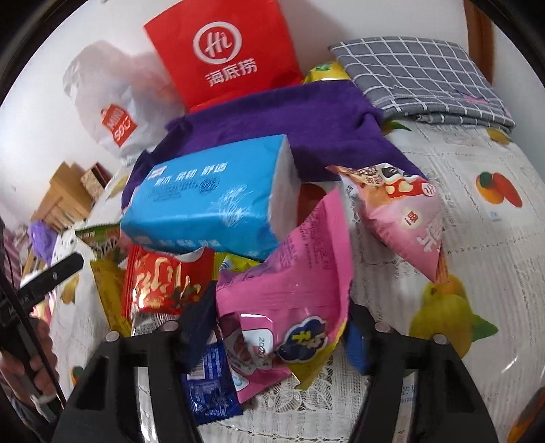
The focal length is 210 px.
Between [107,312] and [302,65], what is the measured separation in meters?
0.50

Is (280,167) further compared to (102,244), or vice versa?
(102,244)

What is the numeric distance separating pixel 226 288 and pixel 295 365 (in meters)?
0.05

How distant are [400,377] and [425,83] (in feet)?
1.28

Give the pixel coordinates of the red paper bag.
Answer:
[224,51]

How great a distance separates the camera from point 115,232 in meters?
0.20

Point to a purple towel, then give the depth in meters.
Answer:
[290,125], 0.266 meters

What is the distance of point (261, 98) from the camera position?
12.06 inches

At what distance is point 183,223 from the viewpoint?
0.439 feet

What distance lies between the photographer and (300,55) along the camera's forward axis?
31.7 cm

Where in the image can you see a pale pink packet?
(408,222)

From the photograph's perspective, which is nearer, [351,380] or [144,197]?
[351,380]

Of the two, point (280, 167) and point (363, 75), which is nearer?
point (280, 167)

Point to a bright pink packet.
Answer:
[290,283]

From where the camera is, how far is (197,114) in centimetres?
34.2

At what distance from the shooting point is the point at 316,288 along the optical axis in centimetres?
8.8

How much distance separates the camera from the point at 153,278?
11.4 centimetres

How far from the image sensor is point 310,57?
31.9cm

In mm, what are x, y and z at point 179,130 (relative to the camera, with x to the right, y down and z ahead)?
(-187, -196, 338)

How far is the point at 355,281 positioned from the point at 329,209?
58 mm

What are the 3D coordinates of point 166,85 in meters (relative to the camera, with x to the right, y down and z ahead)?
(-0.235, -0.313, 0.320)

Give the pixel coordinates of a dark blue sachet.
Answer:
(211, 381)

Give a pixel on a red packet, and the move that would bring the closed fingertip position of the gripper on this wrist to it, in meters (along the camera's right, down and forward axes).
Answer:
(163, 283), offset (-0.071, -0.005, -0.016)
